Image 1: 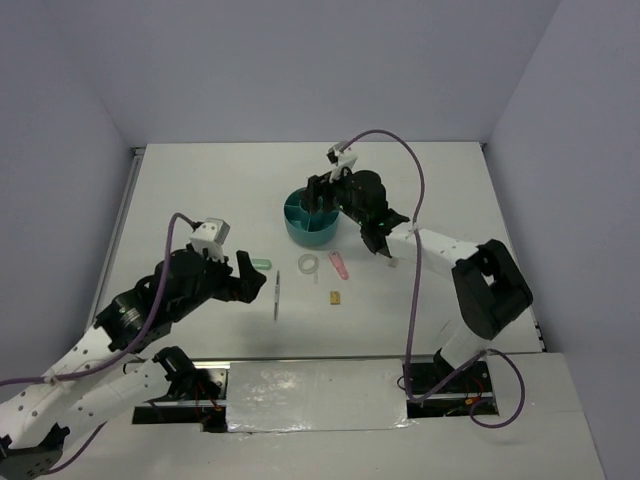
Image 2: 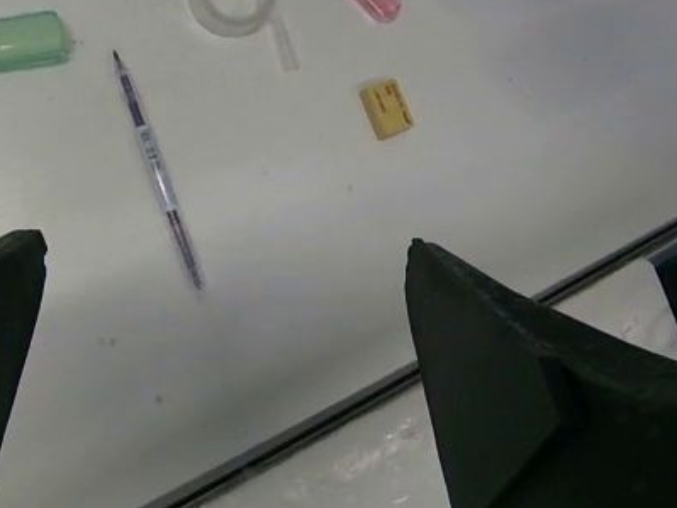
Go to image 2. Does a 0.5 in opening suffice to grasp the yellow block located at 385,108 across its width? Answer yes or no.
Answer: no
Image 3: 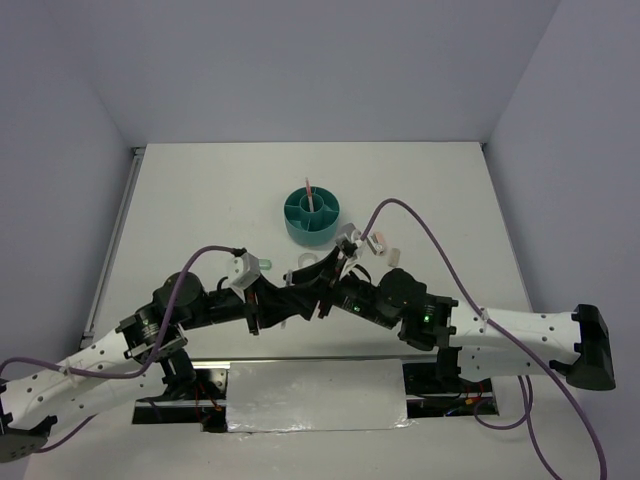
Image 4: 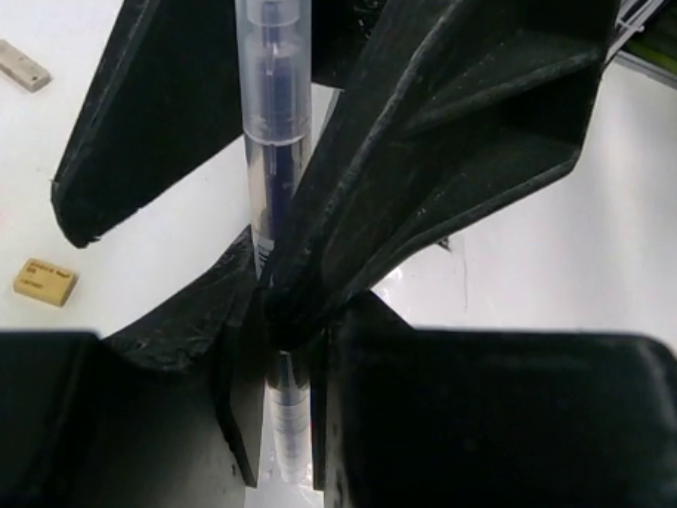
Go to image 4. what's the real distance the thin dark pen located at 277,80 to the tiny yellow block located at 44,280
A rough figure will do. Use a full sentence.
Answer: The estimated distance from the tiny yellow block located at 44,280 to the thin dark pen located at 277,80 is 14 in.
